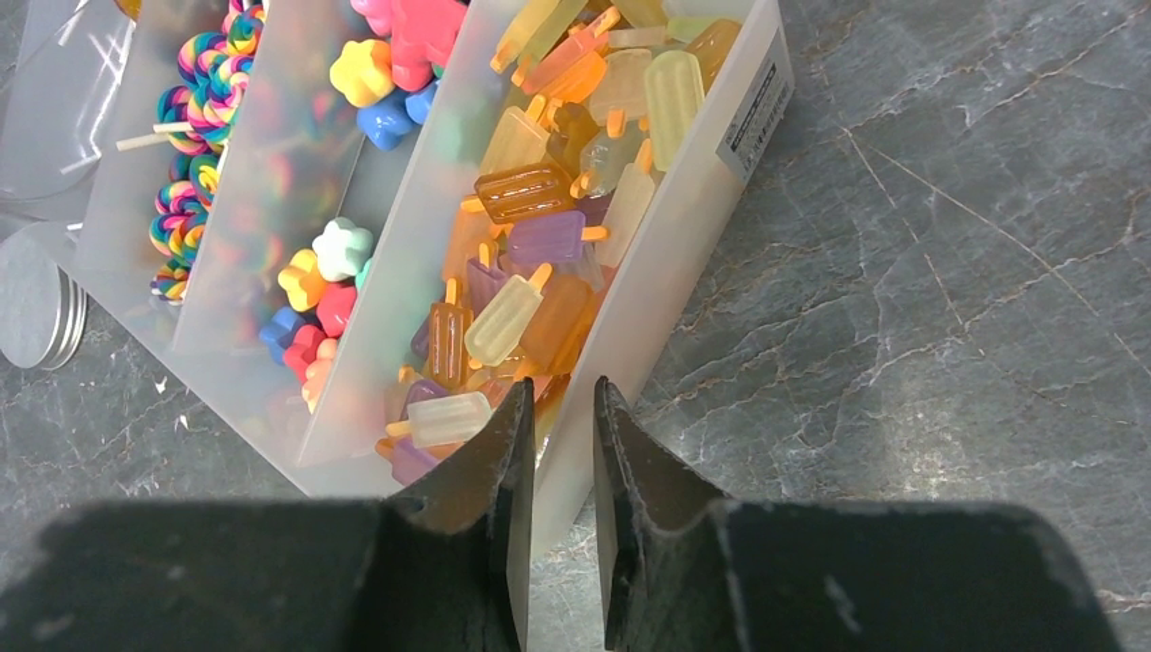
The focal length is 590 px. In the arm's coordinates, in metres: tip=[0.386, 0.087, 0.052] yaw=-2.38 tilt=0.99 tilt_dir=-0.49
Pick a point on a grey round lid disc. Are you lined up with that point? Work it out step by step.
Grey round lid disc: pixel (41, 298)
Spot straight below the gripper: (566, 393)
Offset right in the picture ≈ -0.346 m
Offset up in the picture ≈ 0.037 m
Picture right, in the arm's axes = (cos(yaw), sin(yaw)) = (cos(-2.38), sin(-2.38)) = (-0.724, -0.690)
Picture up, in the arm's axes = (-sin(yaw), cos(yaw)) = (0.690, -0.724)
Move = offset right × picture right + offset up × picture up = -0.346 × (-0.724, -0.690) + 0.037 × (0.690, -0.724) = (0.276, 0.212) m
New position = tip + move = (0.386, 0.087) + (0.276, 0.212) = (0.662, 0.299) m
Length of the move = √(0.276² + 0.212²) = 0.348 m
Lined up (within 0.02 m)? 0.348 ≥ 0.02, so no
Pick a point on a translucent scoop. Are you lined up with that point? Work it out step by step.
Translucent scoop: pixel (57, 94)
Spot straight below the gripper: (566, 393)
Offset right in the picture ≈ -0.250 m
Offset up in the picture ≈ 0.122 m
Picture right, in the arm's axes = (cos(yaw), sin(yaw)) = (cos(-2.38), sin(-2.38)) = (-0.724, -0.690)
Picture up, in the arm's axes = (-sin(yaw), cos(yaw)) = (0.690, -0.724)
Move = offset right × picture right + offset up × picture up = -0.250 × (-0.724, -0.690) + 0.122 × (0.690, -0.724) = (0.265, 0.084) m
New position = tip + move = (0.386, 0.087) + (0.265, 0.084) = (0.651, 0.171) m
Length of the move = √(0.265² + 0.084²) = 0.278 m
Lined up (within 0.02 m)? 0.278 ≥ 0.02, so no
